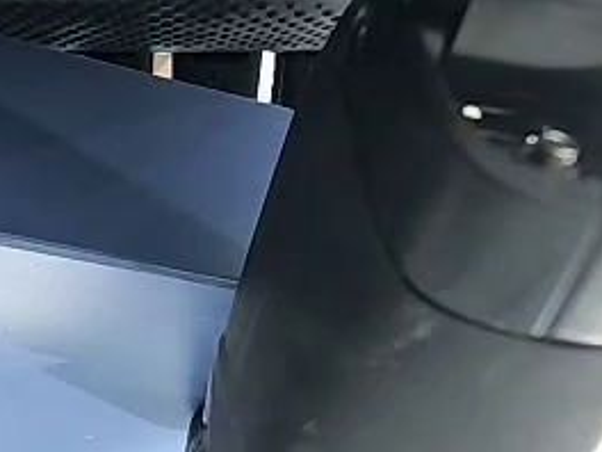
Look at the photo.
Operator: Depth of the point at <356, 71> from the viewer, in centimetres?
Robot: Somewhere near 7.0 centimetres.
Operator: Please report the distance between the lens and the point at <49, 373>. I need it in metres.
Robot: I'd say 0.092 metres.
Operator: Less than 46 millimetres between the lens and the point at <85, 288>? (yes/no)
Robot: no
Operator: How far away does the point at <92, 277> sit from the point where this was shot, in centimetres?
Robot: 8.1 centimetres from the camera.
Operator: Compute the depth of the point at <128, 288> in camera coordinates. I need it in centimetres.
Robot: About 8.4 centimetres from the camera.
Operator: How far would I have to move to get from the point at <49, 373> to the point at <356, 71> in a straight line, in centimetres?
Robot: Somewhere around 5.8 centimetres.
